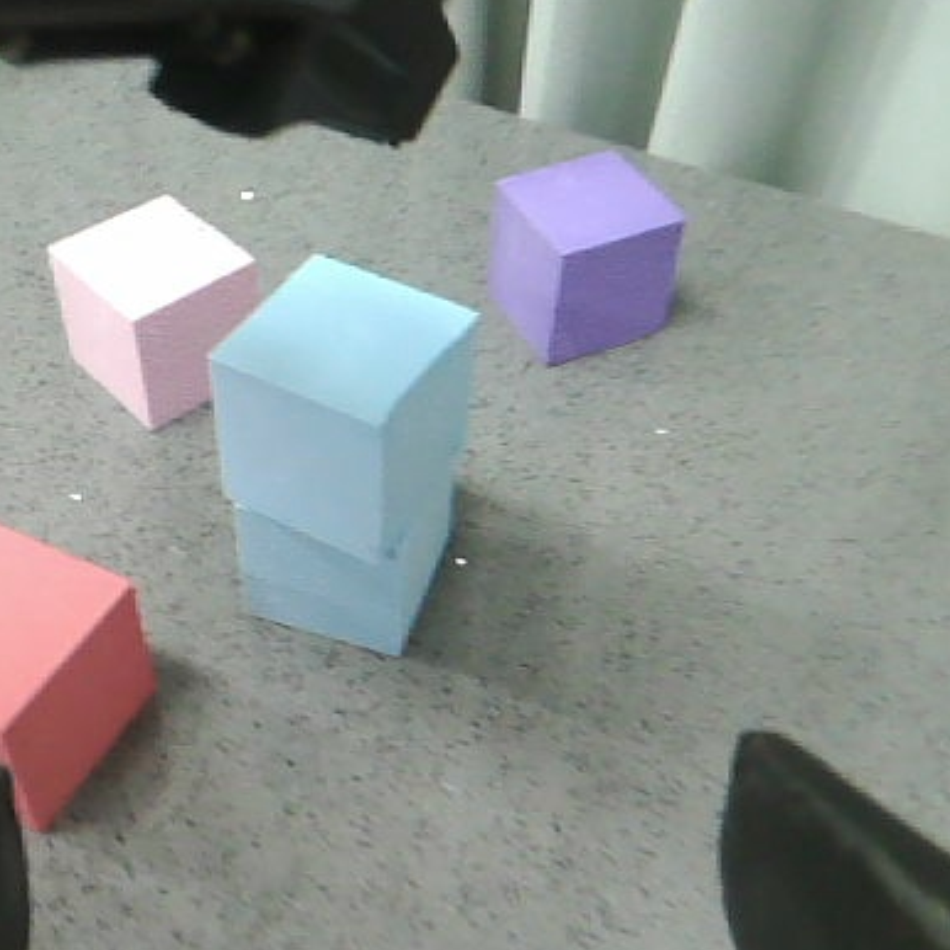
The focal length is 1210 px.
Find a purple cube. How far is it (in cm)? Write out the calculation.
Location: (584, 235)
Opposite edges: (491, 282), (683, 226)
Span in the image = √((683 − 491)² + (282 − 226)²) = 200 px
Physical span ≈ 8.7 cm
Distance from the camera = focal length × physical span / span in the image = 1210 × 8.7 / 200 = 52.6 cm
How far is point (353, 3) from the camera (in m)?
0.163
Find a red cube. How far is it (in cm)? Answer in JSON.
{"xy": [11, 658], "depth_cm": 35.1}
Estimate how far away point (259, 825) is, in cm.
38.1
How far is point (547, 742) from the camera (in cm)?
40.1
